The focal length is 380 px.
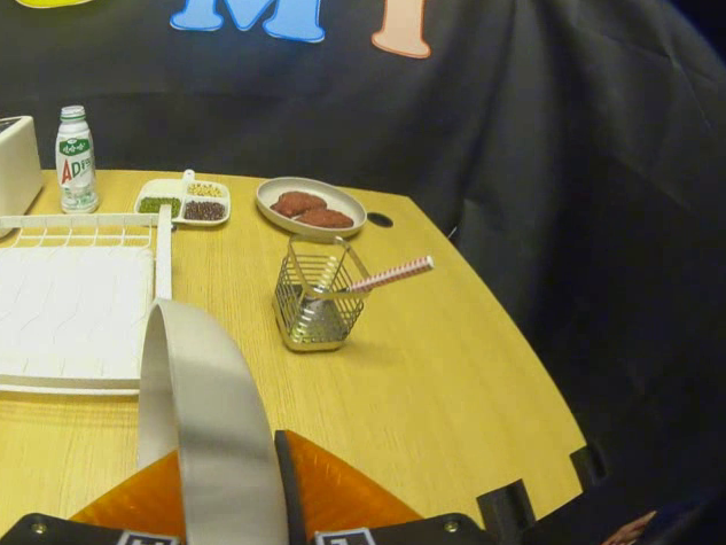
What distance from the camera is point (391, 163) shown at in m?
0.994

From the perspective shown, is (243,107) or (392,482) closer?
(392,482)

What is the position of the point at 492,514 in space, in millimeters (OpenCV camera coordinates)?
(135, 229, 247)

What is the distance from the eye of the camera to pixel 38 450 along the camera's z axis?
16.8 cm

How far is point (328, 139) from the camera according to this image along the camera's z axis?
877 millimetres

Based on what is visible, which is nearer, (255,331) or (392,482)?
(392,482)

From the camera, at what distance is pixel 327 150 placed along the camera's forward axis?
0.893m

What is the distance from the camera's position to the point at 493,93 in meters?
0.952

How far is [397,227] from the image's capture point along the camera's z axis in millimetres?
693

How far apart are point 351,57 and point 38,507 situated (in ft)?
3.402

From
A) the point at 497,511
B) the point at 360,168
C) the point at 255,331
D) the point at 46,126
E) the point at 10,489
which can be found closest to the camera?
the point at 10,489

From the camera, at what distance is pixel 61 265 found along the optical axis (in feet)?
1.071

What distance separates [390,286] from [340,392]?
218 mm

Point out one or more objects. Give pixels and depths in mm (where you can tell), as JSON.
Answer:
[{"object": "spoon", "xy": [384, 278]}, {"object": "basket", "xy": [319, 296], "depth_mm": 323}, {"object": "plate", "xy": [207, 425]}]

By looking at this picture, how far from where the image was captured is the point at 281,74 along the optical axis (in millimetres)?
729

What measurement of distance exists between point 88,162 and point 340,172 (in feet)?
2.096

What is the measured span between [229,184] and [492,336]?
525 mm

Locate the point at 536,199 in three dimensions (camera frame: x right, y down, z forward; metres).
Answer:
(0.475, -0.219, 0.913)
